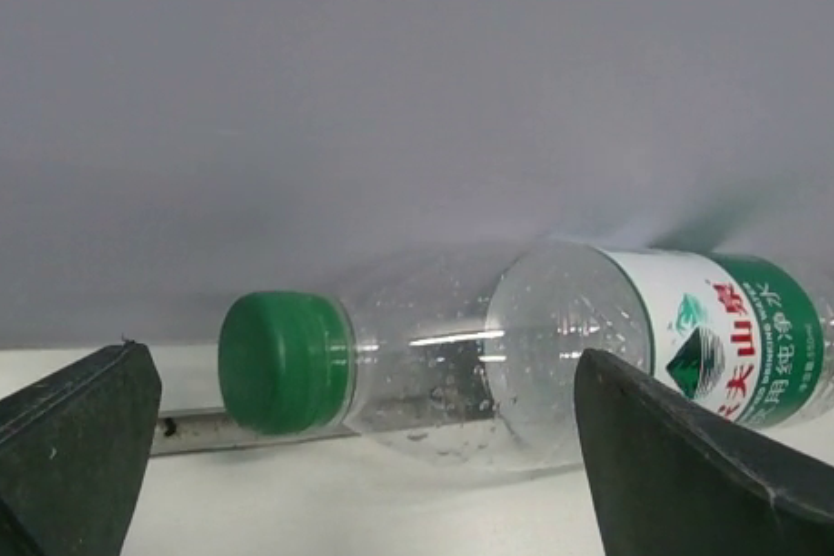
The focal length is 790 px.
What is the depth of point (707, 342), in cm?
22.1
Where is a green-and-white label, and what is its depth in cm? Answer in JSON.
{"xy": [736, 337], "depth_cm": 22.9}
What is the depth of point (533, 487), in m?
0.241
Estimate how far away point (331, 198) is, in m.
0.187
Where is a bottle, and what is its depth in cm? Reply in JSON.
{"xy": [426, 358], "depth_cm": 18.5}
